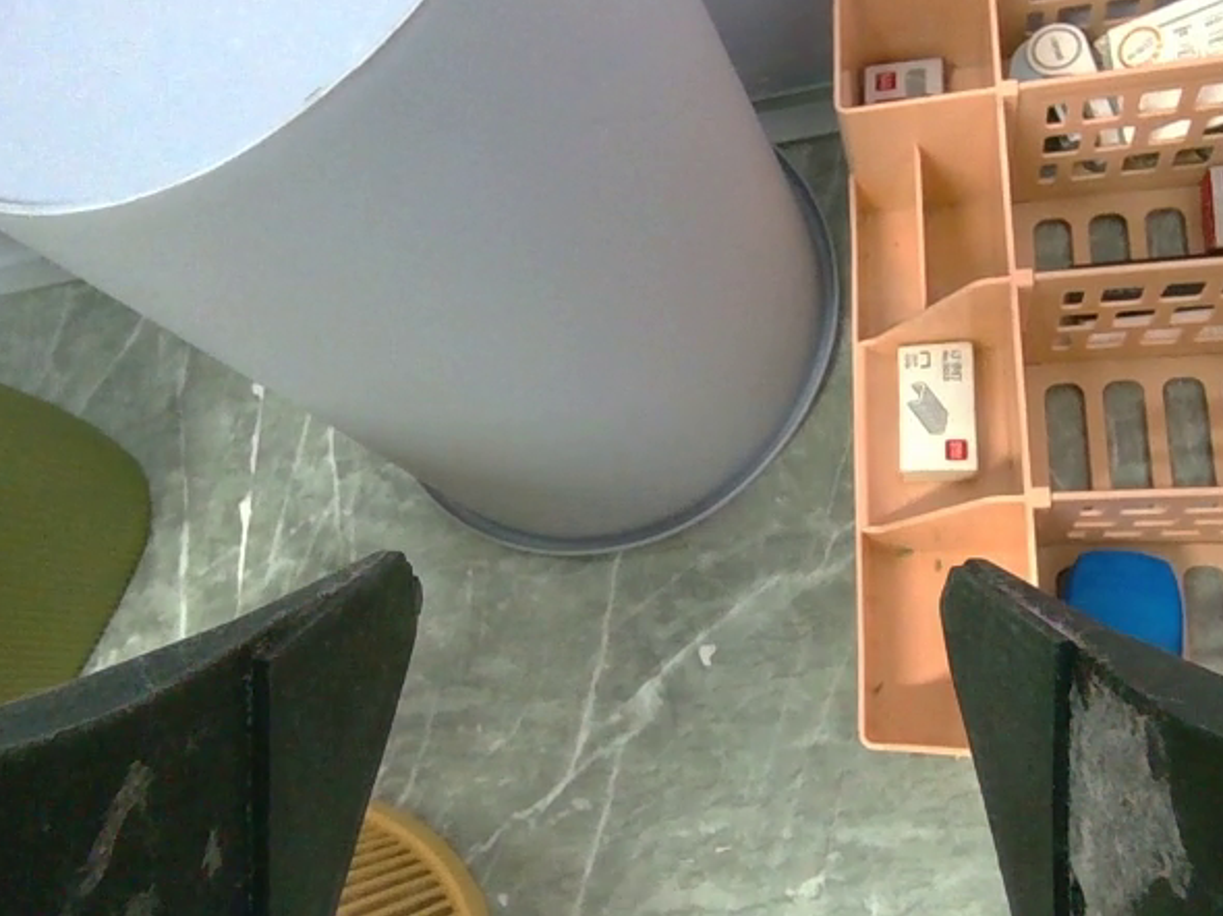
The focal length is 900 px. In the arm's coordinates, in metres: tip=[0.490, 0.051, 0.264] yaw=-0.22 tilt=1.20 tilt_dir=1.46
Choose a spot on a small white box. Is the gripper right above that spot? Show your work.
Small white box: at (937, 365)
Spot straight below the gripper: (858, 685)
Offset right in the picture ≈ 0.043 m
Offset up in the picture ≈ 0.122 m
Picture right, in the arm's axes = (cos(yaw), sin(yaw)) = (cos(-0.22), sin(-0.22)) = (0.976, -0.218)
Picture up, in the arm's axes = (-sin(yaw), cos(yaw)) = (0.218, 0.976)
Move = offset right × picture right + offset up × picture up = 0.043 × (0.976, -0.218) + 0.122 × (0.218, 0.976) = (0.069, 0.110) m
Target = tip + move = (0.490, 0.051) + (0.069, 0.110) = (0.559, 0.161) m
Length of the move = √(0.069² + 0.110²) = 0.130 m
Lined up (within 0.02 m)? 0.130 ≥ 0.02, so no
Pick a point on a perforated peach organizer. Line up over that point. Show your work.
Perforated peach organizer: at (1176, 442)
Spot straight below the gripper: (858, 685)
Offset right in the picture ≈ 0.137 m
Offset up in the picture ≈ 0.096 m
Picture right, in the arm's axes = (cos(yaw), sin(yaw)) = (cos(-0.22), sin(-0.22)) = (0.976, -0.218)
Picture up, in the arm's axes = (-sin(yaw), cos(yaw)) = (0.218, 0.976)
Move = offset right × picture right + offset up × picture up = 0.137 × (0.976, -0.218) + 0.096 × (0.218, 0.976) = (0.155, 0.064) m
Target = tip + move = (0.490, 0.051) + (0.155, 0.064) = (0.645, 0.115) m
Length of the move = √(0.155² + 0.064²) = 0.168 m
Already lined up (within 0.02 m)? 0.168 ≥ 0.02, so no
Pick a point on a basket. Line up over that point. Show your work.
Basket: at (413, 908)
Spot straight below the gripper: (858, 685)
Offset right in the picture ≈ -0.191 m
Offset up in the picture ≈ -0.093 m
Picture right, in the arm's axes = (cos(yaw), sin(yaw)) = (cos(-0.22), sin(-0.22)) = (0.976, -0.218)
Picture up, in the arm's axes = (-sin(yaw), cos(yaw)) = (0.218, 0.976)
Move = offset right × picture right + offset up × picture up = -0.191 × (0.976, -0.218) + (-0.093) × (0.218, 0.976) = (-0.207, -0.049) m
Target = tip + move = (0.490, 0.051) + (-0.207, -0.049) = (0.283, 0.002) m
Length of the move = √((-0.207)² + (-0.049)²) = 0.213 m
Already lined up (within 0.02 m)? 0.213 ≥ 0.02, so no
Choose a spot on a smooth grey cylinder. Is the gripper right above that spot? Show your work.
Smooth grey cylinder: at (419, 179)
Spot straight below the gripper: (858, 685)
Offset right in the picture ≈ -0.067 m
Offset up in the picture ≈ 0.096 m
Picture right, in the arm's axes = (cos(yaw), sin(yaw)) = (cos(-0.22), sin(-0.22)) = (0.976, -0.218)
Picture up, in the arm's axes = (-sin(yaw), cos(yaw)) = (0.218, 0.976)
Move = offset right × picture right + offset up × picture up = -0.067 × (0.976, -0.218) + 0.096 × (0.218, 0.976) = (-0.044, 0.108) m
Target = tip + move = (0.490, 0.051) + (-0.044, 0.108) = (0.446, 0.159) m
Length of the move = √((-0.044)² + 0.108²) = 0.117 m
Lined up (within 0.02 m)? 0.117 ≥ 0.02, so no
